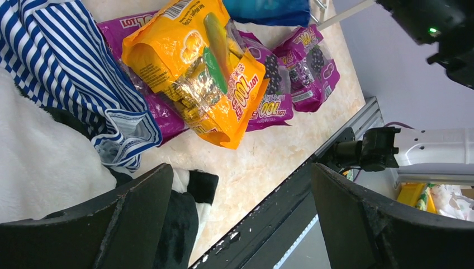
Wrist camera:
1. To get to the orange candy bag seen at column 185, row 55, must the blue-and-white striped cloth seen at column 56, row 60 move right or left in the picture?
right
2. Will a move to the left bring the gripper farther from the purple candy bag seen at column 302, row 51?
Yes
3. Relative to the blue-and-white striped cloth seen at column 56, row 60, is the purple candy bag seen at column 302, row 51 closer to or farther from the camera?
farther
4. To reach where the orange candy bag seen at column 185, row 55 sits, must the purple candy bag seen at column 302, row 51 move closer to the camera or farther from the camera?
closer
